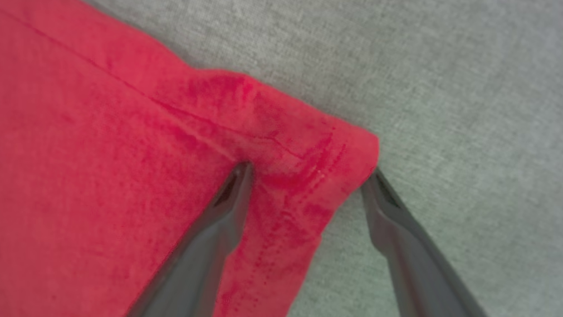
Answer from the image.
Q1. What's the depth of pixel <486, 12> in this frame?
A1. 8.0 cm.

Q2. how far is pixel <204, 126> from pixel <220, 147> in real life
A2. 0.8 cm.

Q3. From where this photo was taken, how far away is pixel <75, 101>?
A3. 8.4 cm.

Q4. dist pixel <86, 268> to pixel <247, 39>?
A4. 9.7 cm.

